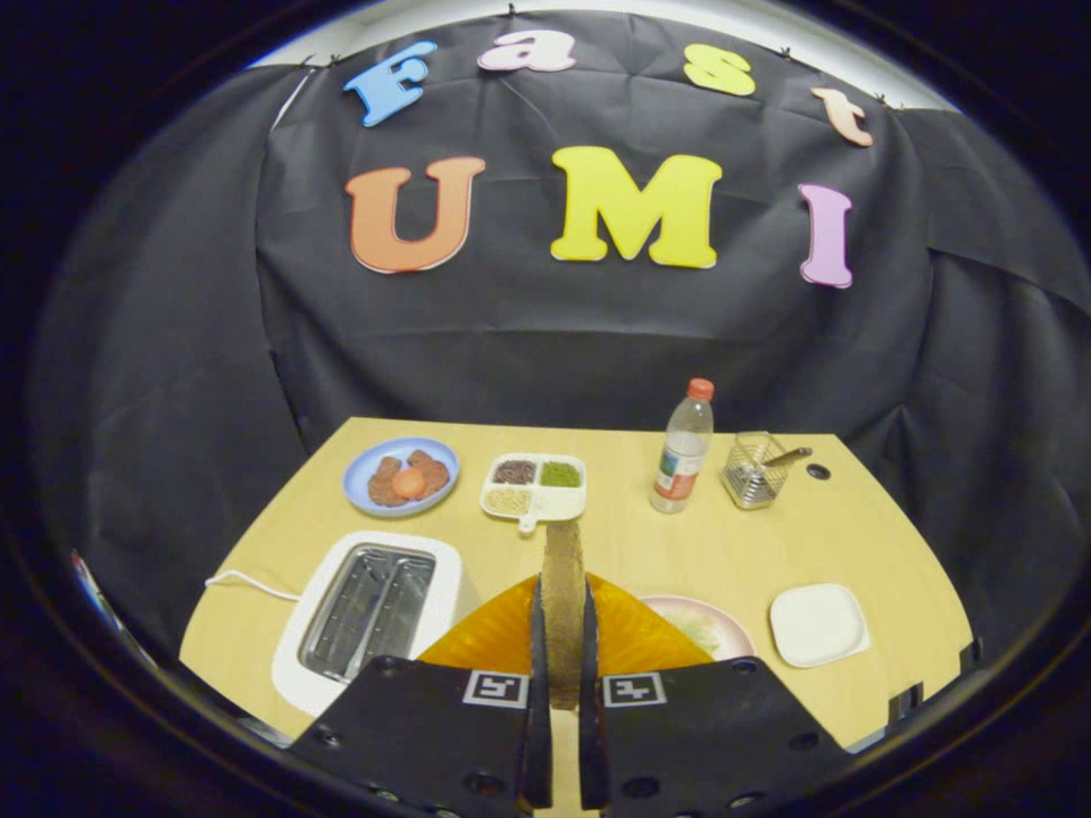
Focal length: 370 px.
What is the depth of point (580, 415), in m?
0.872
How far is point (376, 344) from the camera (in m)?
0.747
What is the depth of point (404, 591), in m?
0.221
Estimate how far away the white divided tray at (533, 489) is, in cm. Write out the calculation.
Actual span ≈ 16.3 cm
Edge pixels: (482, 494), (586, 494)
Span in pixels = 586 - 482 = 104 px
Depth = focal length × actual span / span in pixels = 370 × 16.3 / 104 = 58.0 cm
